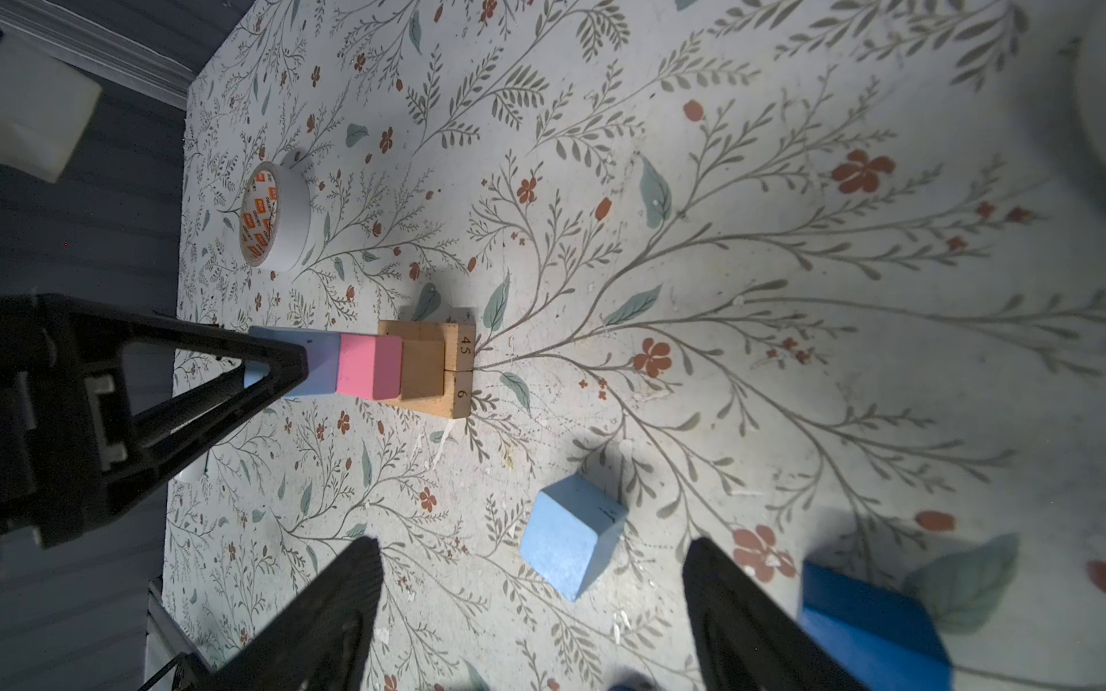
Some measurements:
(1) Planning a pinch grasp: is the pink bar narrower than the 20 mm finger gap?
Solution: nope
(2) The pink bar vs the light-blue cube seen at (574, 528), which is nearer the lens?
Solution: the light-blue cube
